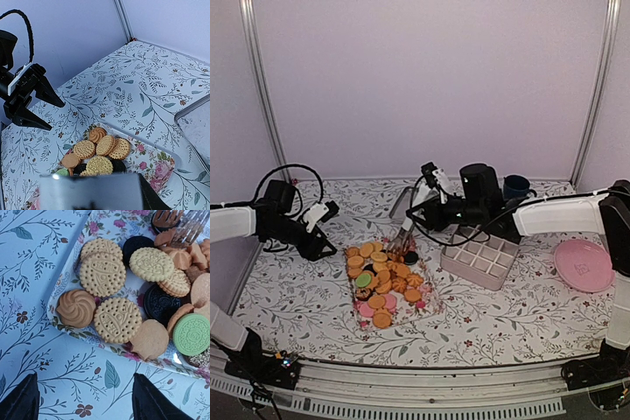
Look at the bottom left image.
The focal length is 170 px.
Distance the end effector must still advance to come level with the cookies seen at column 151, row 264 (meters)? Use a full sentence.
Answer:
The fingertips would come level with the cookies seen at column 151, row 264 after a forward move of 0.104 m.
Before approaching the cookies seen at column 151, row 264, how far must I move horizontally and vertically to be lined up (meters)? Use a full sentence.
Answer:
Getting the TCP in line with the cookies seen at column 151, row 264 takes 0.068 m to the right and 0.043 m up.
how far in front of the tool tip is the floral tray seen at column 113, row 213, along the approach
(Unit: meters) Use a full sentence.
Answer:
Ignoring sideways offset, the floral tray seen at column 113, row 213 is ahead of the fingertips along the gripper's axis by 0.184 m.
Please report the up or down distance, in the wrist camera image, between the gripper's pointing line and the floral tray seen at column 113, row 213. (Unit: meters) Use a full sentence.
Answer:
Relative to where the jaws point in the wrist view, the floral tray seen at column 113, row 213 is 0.094 m up.
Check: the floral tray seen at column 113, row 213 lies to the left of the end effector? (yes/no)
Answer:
no
